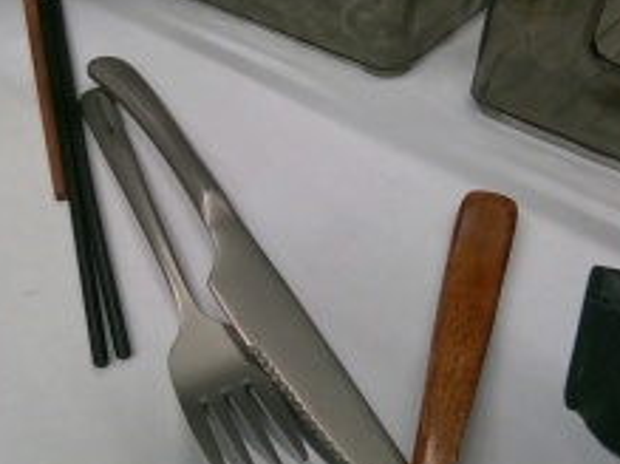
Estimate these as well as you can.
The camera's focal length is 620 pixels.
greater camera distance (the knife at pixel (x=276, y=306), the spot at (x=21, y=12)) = spot at (x=21, y=12)
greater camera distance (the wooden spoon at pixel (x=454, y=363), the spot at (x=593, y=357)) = wooden spoon at pixel (x=454, y=363)
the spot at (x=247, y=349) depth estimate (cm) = 16.5
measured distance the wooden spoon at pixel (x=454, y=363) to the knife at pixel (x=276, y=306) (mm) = 48
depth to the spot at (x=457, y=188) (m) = 0.205
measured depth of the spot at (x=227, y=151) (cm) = 22.4
